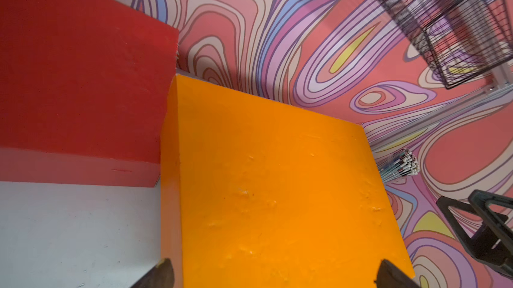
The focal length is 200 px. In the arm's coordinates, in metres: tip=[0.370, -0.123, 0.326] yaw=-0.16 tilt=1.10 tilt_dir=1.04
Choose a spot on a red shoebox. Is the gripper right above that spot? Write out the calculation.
Red shoebox: at (67, 81)
Where the gripper would land: (208, 273)
Gap right in the image ~ -0.160 m
Gap up in the image ~ 0.189 m
Image right, in the arm's axes = (cos(yaw), sin(yaw)) = (cos(-0.16), sin(-0.16)) = (0.987, -0.159)
Image up, in the arm's axes = (-sin(yaw), cos(yaw)) = (0.159, 0.987)
Move = gap right * image right + gap up * image up = -0.160 * (0.987, -0.159) + 0.189 * (0.159, 0.987) = (-0.128, 0.212) m
Goal = tip + move = (0.370, -0.123) + (-0.128, 0.212) = (0.242, 0.089) m
Length of the move = sqrt((-0.128)**2 + 0.212**2) = 0.248 m
Lined up (within 0.02 m)? 0.248 >= 0.02, so no
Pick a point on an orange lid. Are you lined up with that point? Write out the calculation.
Orange lid: at (278, 213)
Where the gripper would land: (208, 273)
Gap right in the image ~ 0.065 m
Gap up in the image ~ 0.051 m
Image right, in the arm's axes = (cos(yaw), sin(yaw)) = (cos(-0.16), sin(-0.16)) = (0.987, -0.159)
Image up, in the arm's axes = (-sin(yaw), cos(yaw)) = (0.159, 0.987)
Move = gap right * image right + gap up * image up = 0.065 * (0.987, -0.159) + 0.051 * (0.159, 0.987) = (0.072, 0.040) m
Goal = tip + move = (0.370, -0.123) + (0.072, 0.040) = (0.442, -0.083) m
Length of the move = sqrt(0.072**2 + 0.040**2) = 0.082 m
Lined up (within 0.02 m)? 0.082 >= 0.02, so no
